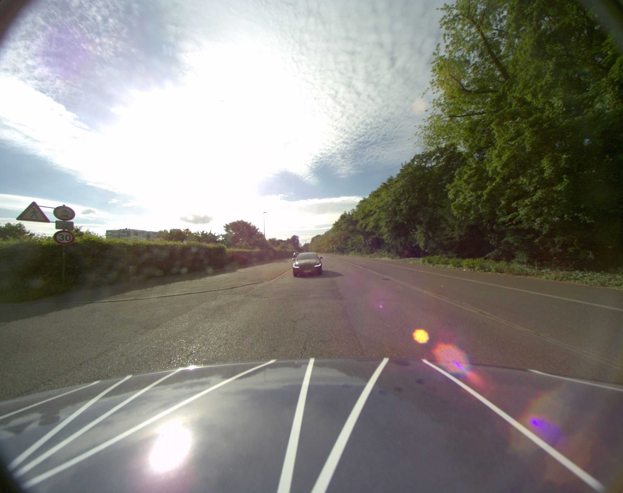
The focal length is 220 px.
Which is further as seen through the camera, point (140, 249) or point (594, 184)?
point (140, 249)

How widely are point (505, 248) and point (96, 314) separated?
17.6 m

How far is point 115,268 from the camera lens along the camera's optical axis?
34.2 ft

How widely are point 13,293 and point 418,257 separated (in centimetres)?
2753

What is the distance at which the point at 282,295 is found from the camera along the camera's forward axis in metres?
8.01

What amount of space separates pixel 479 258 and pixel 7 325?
21.5m

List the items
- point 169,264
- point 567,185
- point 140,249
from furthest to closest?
point 169,264 > point 140,249 > point 567,185

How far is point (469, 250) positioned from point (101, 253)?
21596 millimetres

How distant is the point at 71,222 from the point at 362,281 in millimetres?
13646

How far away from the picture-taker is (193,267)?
16989mm

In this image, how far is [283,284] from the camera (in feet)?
37.2

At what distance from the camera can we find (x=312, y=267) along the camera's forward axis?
43.4 feet

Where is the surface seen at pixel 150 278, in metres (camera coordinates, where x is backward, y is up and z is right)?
(-12.68, -1.70, -9.41)

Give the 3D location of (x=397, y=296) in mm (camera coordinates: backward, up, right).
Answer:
(-8397, -1825, 3238)

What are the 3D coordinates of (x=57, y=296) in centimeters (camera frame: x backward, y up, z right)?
(-834, -181, -974)

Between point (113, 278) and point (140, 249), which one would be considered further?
point (140, 249)

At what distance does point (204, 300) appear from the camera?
7.76 m

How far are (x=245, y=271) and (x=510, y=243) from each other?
61.0 feet

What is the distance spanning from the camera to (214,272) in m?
18.5

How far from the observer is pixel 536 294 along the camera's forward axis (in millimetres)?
7302

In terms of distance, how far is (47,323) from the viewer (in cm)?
553

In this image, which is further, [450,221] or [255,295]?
[450,221]

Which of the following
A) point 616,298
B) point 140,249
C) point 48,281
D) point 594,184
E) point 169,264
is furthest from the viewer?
point 169,264
